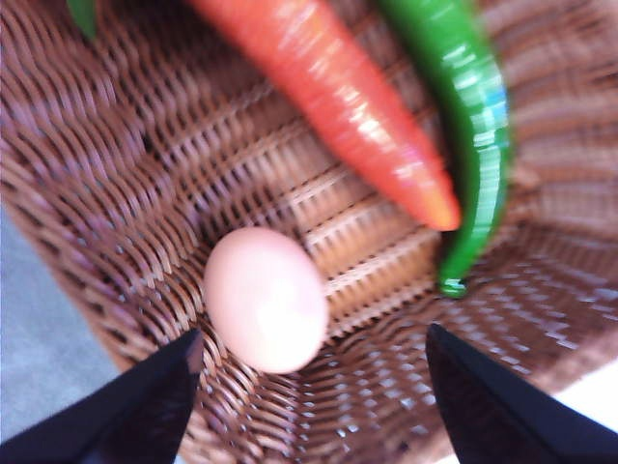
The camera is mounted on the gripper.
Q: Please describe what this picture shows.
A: The picture shows a woven basket holding a pinkish-brown egg-shaped object and long red and green pepper-like objects, with two dark gripper fingers at the lower edge.
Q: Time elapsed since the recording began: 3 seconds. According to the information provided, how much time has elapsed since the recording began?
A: 3 seconds
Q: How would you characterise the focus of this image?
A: Somewhat soft and blurry
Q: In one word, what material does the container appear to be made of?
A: Wicker
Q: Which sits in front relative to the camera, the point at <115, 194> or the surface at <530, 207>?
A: The point at <115, 194>, by the look of it.
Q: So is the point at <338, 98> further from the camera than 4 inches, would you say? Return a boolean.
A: true
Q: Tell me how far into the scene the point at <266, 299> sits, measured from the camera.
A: It's 6.2 inches away.
